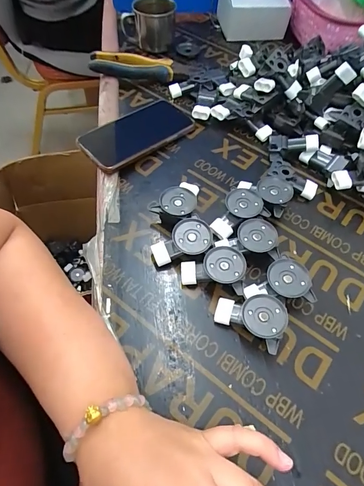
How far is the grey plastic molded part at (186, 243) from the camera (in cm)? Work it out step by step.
Edges: (150, 250), (211, 230)
True span: about 7.1 cm
Span in the image = sqrt((211 - 150)^2 + (250 - 230)^2) = 64 px
Focal length: about 330 px
Depth = focal length * true span / span in the image = 330 * 7.1 / 64 = 36.6 cm
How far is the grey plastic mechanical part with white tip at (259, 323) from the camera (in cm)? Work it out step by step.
Edges: (218, 299), (282, 337)
True span: about 7.3 cm
Span in the image = sqrt((282 - 218)^2 + (337 - 299)^2) = 74 px
Depth = focal length * true span / span in the image = 330 * 7.3 / 74 = 32.6 cm
